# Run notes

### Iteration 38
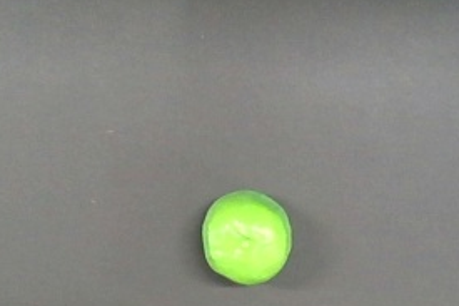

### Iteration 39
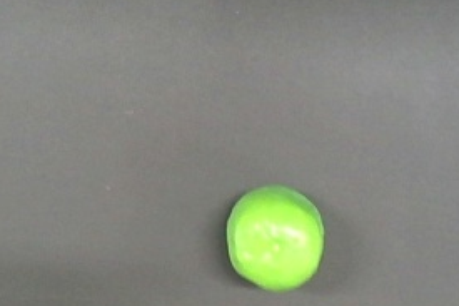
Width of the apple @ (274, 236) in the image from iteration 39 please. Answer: Roughly 7.3 centimetres.
